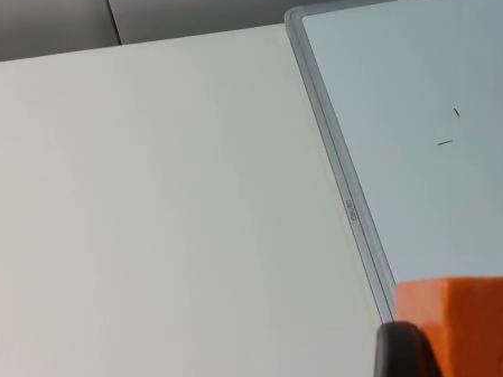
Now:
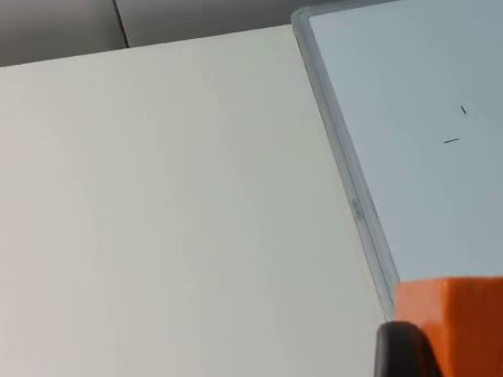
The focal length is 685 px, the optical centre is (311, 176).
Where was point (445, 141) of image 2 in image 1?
[438, 143]
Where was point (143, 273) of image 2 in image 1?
[137, 273]
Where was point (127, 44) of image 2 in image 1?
[119, 41]
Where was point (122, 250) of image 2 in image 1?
[116, 249]
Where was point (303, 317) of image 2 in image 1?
[297, 318]
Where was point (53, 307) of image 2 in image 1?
[46, 306]
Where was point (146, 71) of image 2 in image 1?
[139, 68]
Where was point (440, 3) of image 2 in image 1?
[433, 5]
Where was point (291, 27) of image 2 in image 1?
[284, 26]
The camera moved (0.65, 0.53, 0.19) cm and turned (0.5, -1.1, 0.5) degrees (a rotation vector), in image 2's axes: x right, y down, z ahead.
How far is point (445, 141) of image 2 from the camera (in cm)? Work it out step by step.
In image 1: (438, 143)
Lens distortion: small
With the camera's turn undone = (438, 143) rotated by (-0.5, 1.1, -0.5) degrees = (451, 148)
Parallax in y = 148 - 141 = 7 px, too small to triangulate
Estimated depth: about 58.8 cm
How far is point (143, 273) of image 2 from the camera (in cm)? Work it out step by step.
In image 1: (137, 273)
Lens distortion: small
With the camera's turn undone = (137, 273) rotated by (-0.5, 1.1, -0.5) degrees = (152, 280)
Parallax in x = 152 - 143 = 9 px, too small to triangulate
Estimated depth: about 51.7 cm
